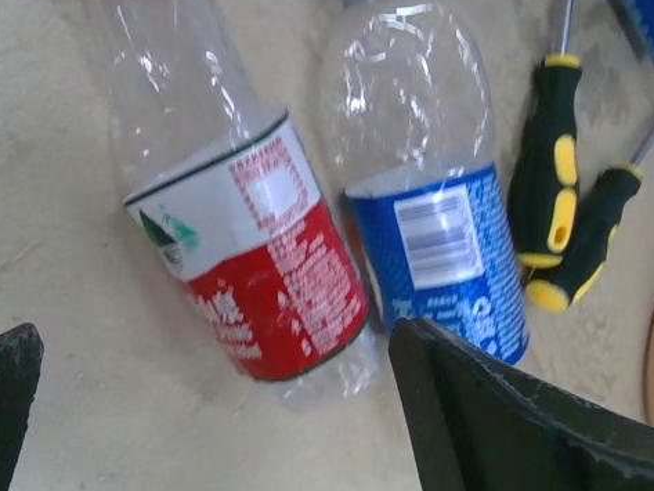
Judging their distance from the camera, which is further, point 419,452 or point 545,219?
point 545,219

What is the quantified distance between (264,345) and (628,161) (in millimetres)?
300

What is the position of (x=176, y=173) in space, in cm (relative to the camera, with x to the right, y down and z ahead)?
(-4.2, -2.0, 16.0)

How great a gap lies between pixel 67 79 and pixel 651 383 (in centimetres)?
40.4

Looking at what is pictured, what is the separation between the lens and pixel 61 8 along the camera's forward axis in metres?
0.173

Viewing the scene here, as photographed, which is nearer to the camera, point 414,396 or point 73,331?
point 414,396

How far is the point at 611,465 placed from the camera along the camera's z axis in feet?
0.225

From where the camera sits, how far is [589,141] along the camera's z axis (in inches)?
13.89

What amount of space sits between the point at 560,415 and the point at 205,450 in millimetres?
166

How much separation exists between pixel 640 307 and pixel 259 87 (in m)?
0.315

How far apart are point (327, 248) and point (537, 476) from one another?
0.325ft

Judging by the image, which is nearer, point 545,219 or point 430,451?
point 430,451

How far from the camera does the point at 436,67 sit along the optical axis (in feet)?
0.697

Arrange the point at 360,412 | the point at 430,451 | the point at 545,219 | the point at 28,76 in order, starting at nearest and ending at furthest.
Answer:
the point at 430,451 < the point at 28,76 < the point at 360,412 < the point at 545,219

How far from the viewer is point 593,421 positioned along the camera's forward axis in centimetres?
8.9

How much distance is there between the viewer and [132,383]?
20.4 cm

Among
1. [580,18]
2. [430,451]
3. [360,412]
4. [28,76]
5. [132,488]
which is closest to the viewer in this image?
[430,451]

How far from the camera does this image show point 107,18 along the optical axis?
0.176 meters

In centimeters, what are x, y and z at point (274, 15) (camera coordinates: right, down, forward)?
(-2.0, -8.6, 21.9)

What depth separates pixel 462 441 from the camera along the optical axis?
0.358ft

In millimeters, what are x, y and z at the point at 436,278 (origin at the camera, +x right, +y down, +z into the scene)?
(38, 12, 220)

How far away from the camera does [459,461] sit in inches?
4.34

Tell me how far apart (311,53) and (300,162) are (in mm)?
80
